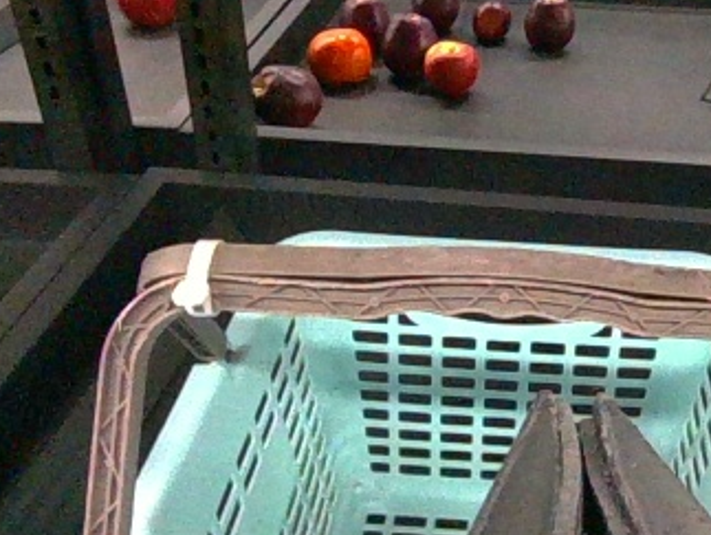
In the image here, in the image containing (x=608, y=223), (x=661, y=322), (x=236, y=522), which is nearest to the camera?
(x=661, y=322)

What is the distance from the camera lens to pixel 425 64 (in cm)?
122.1

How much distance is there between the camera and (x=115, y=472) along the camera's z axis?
33.4 cm

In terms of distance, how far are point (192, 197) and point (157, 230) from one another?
4.6 centimetres

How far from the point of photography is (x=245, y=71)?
87.6 cm

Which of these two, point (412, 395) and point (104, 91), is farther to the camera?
point (104, 91)

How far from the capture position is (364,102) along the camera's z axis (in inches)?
47.64

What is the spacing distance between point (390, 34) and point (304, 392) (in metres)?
0.831

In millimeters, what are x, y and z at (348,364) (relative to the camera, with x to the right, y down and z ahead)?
(-3, 61, 569)

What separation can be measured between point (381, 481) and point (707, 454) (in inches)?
8.96

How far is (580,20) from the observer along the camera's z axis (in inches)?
57.93

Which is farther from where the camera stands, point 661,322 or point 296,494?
point 296,494

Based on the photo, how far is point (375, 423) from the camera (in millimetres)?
592

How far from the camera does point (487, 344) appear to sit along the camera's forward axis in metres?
0.548

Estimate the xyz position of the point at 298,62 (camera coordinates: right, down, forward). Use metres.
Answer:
(-0.082, -0.301, 1.309)

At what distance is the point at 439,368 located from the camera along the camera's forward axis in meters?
0.560

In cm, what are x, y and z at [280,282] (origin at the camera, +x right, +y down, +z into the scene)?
(-2.6, 0.5, 32.0)

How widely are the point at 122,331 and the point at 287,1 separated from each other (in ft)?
3.642

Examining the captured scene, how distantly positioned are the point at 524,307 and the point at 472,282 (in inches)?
0.80

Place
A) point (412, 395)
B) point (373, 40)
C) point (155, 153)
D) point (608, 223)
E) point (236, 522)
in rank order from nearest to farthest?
point (236, 522), point (412, 395), point (608, 223), point (155, 153), point (373, 40)

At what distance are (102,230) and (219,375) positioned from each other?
41.5cm

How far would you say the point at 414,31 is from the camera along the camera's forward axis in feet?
4.075

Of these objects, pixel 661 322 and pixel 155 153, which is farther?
pixel 155 153
